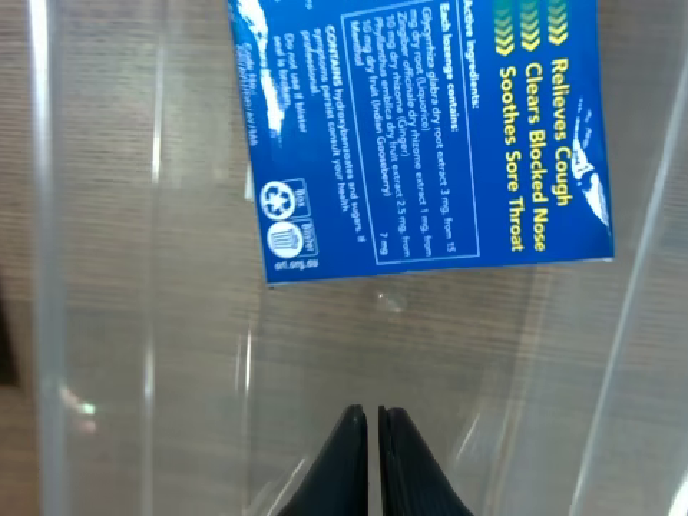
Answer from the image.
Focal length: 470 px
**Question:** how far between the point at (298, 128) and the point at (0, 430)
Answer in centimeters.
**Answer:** 23.6 centimeters

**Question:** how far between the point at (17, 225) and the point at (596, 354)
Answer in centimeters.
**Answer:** 25.3 centimeters

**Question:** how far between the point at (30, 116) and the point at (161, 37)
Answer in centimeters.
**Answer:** 6.8 centimeters

